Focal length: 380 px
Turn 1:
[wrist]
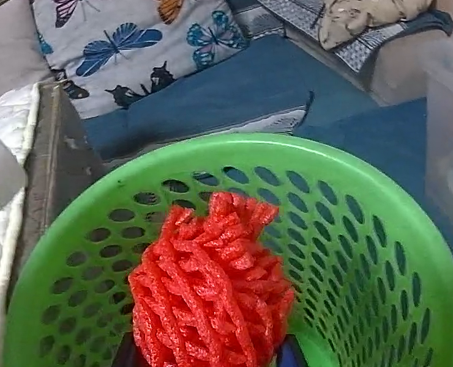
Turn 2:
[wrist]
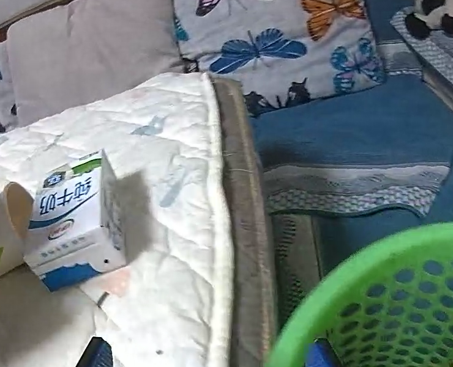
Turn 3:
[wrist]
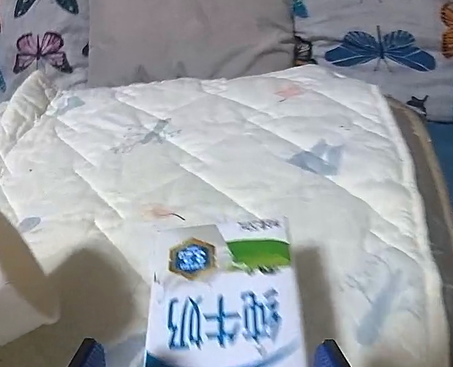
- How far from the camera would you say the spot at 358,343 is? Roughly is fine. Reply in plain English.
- It's about 17 cm away.
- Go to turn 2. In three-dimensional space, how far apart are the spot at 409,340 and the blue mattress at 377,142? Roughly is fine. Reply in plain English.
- I'd say 63 cm.
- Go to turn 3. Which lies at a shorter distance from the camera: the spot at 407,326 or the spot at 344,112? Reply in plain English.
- The spot at 407,326 is closest.
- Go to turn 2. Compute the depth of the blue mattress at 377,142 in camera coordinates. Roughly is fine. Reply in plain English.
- 83 cm or so.
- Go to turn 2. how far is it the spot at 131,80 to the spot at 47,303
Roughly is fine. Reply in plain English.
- approx 91 cm
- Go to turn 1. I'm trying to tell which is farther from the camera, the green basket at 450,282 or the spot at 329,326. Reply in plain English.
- The farther one is the spot at 329,326.
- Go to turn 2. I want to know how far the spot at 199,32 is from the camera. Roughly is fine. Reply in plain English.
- Roughly 102 cm.
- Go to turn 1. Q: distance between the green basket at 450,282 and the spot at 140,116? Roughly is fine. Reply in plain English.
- Approximately 93 cm.
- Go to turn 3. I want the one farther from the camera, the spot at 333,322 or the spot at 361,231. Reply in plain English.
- It's the spot at 361,231.
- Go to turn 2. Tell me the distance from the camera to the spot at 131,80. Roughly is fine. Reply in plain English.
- Roughly 105 cm from the viewpoint.
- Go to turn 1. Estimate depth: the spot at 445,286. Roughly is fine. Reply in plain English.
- Maybe 17 cm.
